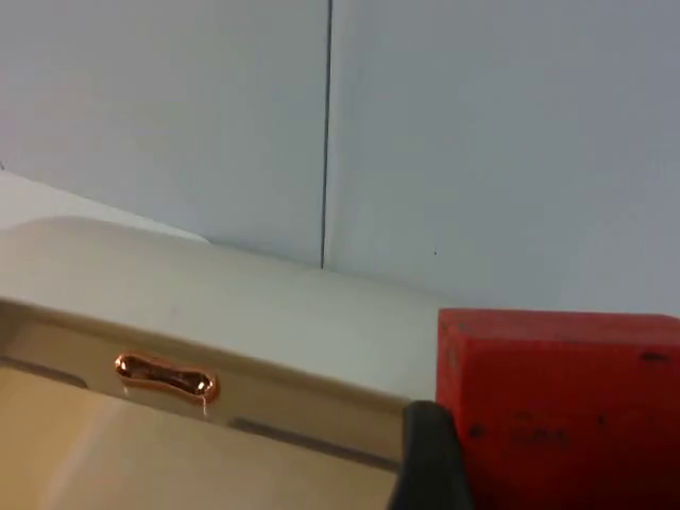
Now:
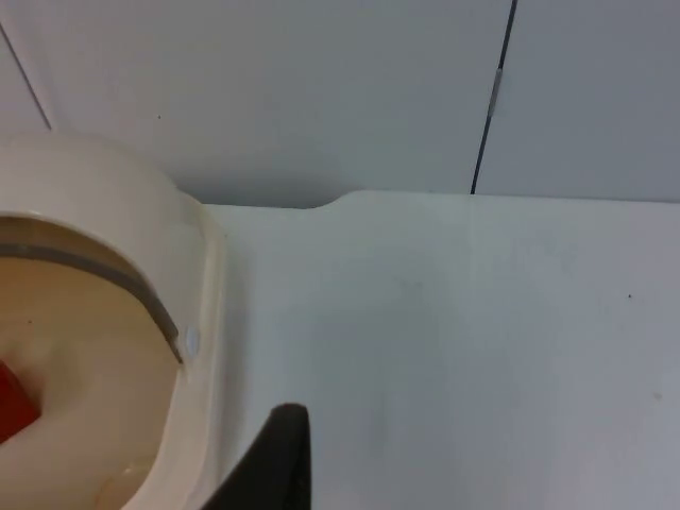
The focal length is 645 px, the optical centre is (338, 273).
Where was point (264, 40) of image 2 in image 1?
[586, 215]
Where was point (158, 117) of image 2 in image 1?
[435, 250]
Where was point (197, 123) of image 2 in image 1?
[471, 265]
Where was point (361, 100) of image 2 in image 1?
[663, 291]
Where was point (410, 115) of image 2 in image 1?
out of view
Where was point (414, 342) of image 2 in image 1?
out of view
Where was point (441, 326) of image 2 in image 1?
out of view
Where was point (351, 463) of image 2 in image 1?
out of view
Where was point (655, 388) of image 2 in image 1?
out of view
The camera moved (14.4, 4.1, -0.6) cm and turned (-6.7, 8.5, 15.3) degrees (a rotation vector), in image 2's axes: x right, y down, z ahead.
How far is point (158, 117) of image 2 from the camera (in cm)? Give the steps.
Match in image 1: (435, 250)
Lens distortion: small
With the camera's turn undone = (435, 250) rotated by (6.7, -8.5, -15.3) degrees = (321, 163)
Shift in x = 321 - 158 = 163 px
Pixels from centre = 321 - 338 = -17 px
Depth = (focal length * move right - pixels from centre * move ahead) / shift = (645 * 14.4 - (-17) * (-0.6)) / 163 = (9288 - 10.2) / 163 = 9277.8 / 163 = 56.9 cm
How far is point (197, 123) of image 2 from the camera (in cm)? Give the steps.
Match in image 1: (471, 265)
Lens distortion: small
With the camera's turn undone = (471, 265) rotated by (6.7, -8.5, -15.3) degrees = (359, 169)
Shift in x = 359 - 197 = 162 px
Pixels from centre = 359 - 338 = 21 px
Depth = (focal length * move right - pixels from centre * move ahead) / shift = (645 * 14.4 - 21 * (-0.6)) / 162 = (9288 - (-12.6)) / 162 = 9300.6 / 162 = 57.4 cm
